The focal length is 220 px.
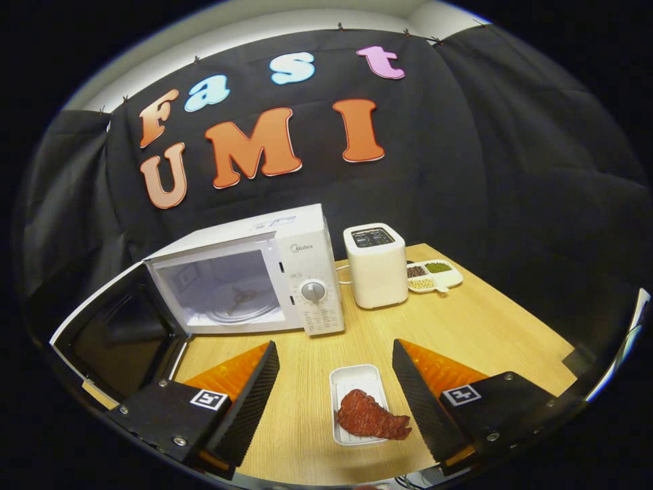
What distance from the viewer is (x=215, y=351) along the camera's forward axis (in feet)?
1.29

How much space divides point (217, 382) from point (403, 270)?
1.349 ft

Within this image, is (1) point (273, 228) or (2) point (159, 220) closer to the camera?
(1) point (273, 228)

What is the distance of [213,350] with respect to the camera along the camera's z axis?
397 mm

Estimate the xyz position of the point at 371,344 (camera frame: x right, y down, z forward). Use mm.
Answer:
(81, 204, 357)

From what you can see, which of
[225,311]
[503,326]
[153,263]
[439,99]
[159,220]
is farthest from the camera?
[159,220]

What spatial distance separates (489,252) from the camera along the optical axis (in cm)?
82.0

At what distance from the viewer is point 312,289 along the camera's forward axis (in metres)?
0.35

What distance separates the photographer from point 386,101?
64.4 cm

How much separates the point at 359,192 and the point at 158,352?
2.697ft

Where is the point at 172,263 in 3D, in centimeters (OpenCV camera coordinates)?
(-30.6, 3.9, 36.5)

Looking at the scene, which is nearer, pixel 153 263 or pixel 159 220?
pixel 153 263

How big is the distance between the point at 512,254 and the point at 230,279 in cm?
121.6

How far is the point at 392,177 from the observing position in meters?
0.75

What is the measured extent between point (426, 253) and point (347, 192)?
368mm

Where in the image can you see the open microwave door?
[118,337]

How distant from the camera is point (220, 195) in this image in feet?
2.56

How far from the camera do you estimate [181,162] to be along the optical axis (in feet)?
2.36
